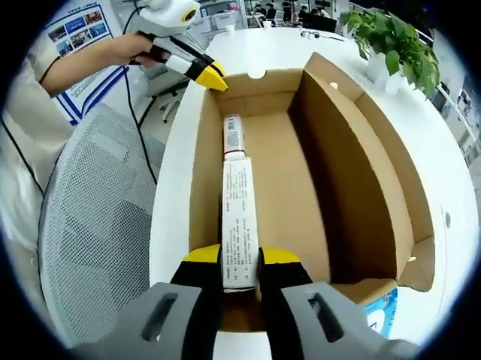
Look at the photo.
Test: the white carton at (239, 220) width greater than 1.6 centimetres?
yep
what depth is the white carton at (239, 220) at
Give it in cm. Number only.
11.9
